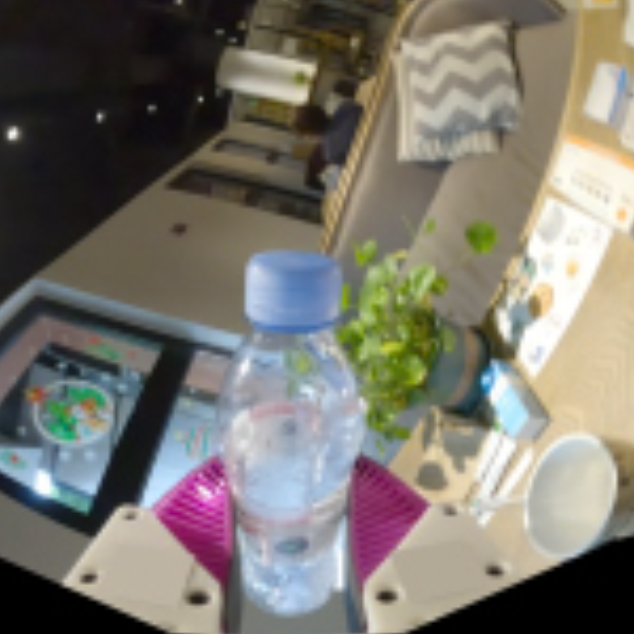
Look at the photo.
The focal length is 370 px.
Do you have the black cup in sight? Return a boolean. false
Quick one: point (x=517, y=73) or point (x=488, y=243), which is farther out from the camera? point (x=517, y=73)
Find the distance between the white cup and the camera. 211 mm
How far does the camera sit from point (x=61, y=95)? 1769 mm
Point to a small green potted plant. (x=399, y=319)
